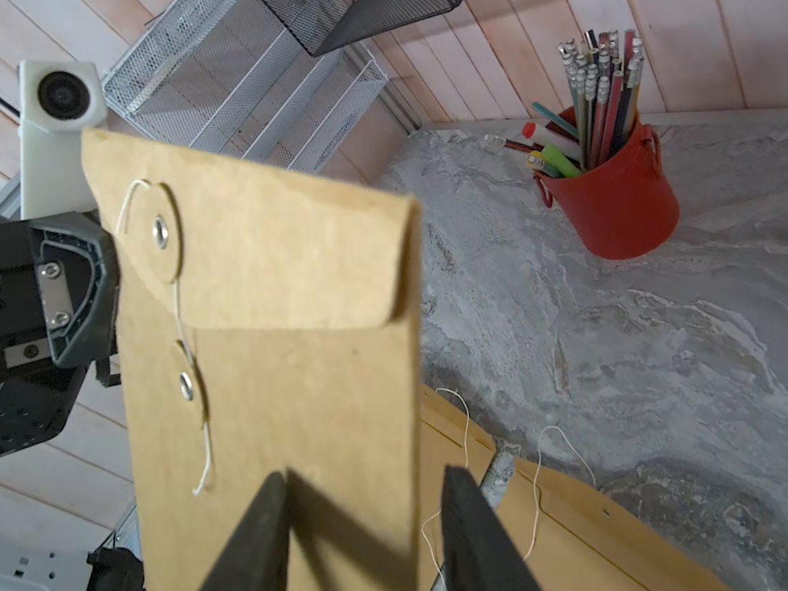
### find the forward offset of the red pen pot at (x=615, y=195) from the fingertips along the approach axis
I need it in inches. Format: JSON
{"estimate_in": 12.5}

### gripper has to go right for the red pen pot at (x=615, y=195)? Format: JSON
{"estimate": true}

